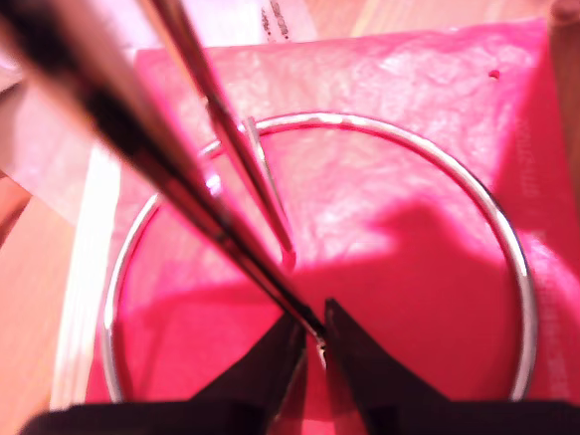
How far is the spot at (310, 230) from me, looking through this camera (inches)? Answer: 6.0
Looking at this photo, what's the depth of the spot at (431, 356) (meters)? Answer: 0.132
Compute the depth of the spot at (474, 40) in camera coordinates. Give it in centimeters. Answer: 16.3
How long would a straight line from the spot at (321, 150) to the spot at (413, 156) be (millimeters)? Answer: 32
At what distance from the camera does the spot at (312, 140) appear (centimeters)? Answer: 16.3
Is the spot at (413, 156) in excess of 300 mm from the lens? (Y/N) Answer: N
